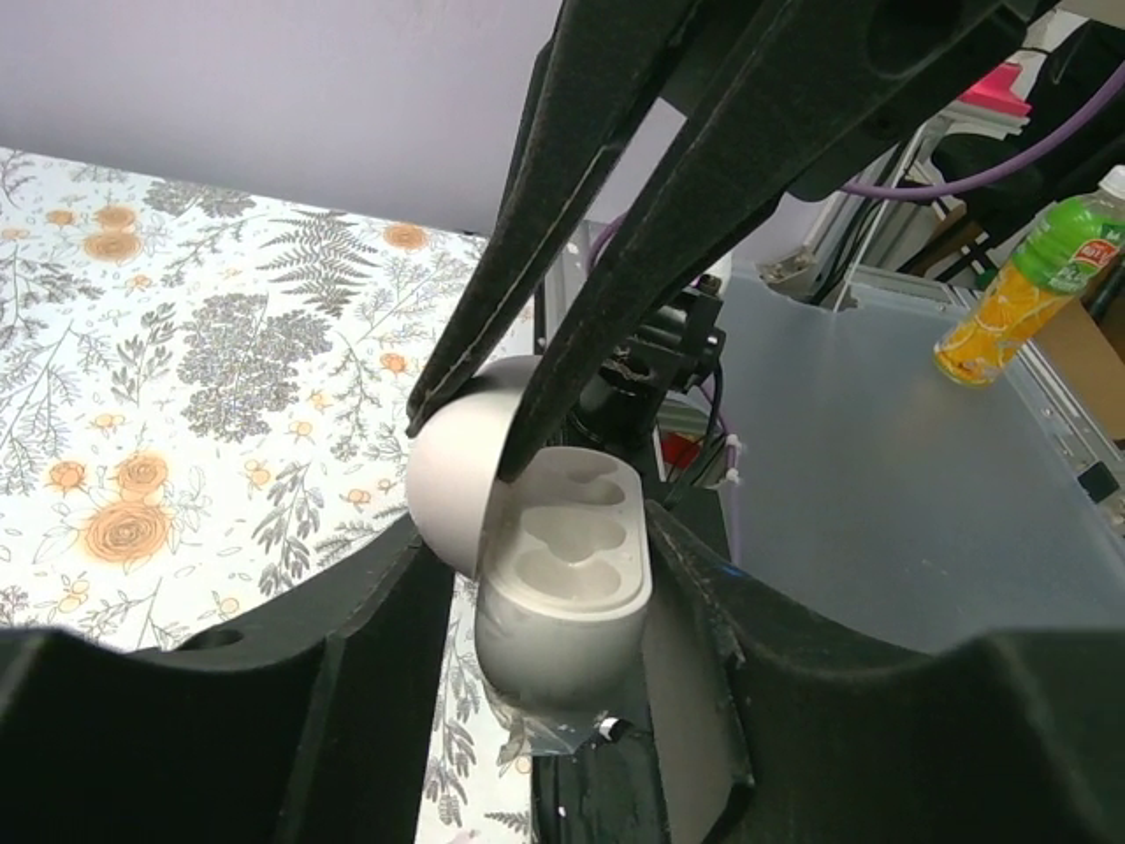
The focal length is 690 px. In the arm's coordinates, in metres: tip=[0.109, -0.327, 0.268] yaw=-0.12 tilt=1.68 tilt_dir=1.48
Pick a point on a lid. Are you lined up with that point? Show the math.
Lid: pixel (459, 447)
Going straight down, the gripper lands at: (542, 511)
Error right in the picture ~ -0.020 m
Error up in the picture ~ -0.032 m (measured in the arm's xy plane; from this camera angle, the point appears above the landing spot)
Picture right, in the arm's axes = (cos(yaw), sin(yaw)) = (cos(-0.12), sin(-0.12)) = (0.993, -0.120)
Picture up, in the arm's axes = (-sin(yaw), cos(yaw)) = (0.120, 0.993)
Move = error right * picture right + error up * picture up = -0.020 * (0.993, -0.120) + (-0.032) * (0.120, 0.993) = (-0.024, -0.029) m
Target = tip + move = (0.109, -0.327) + (-0.024, -0.029) = (0.085, -0.356) m
Length of the move = sqrt((-0.024)**2 + (-0.029)**2) = 0.038 m
Lined up (within 0.02 m)? 0.038 >= 0.02, so no
